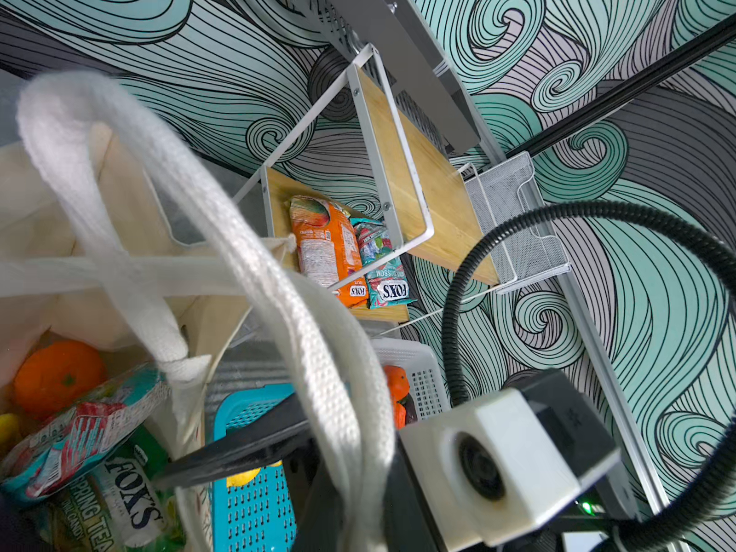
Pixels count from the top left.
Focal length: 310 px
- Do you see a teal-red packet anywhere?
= yes
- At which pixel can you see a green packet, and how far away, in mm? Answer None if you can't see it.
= x=127, y=502, 207 mm
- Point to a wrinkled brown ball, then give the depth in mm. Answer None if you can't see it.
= None
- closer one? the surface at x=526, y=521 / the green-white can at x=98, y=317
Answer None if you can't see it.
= None
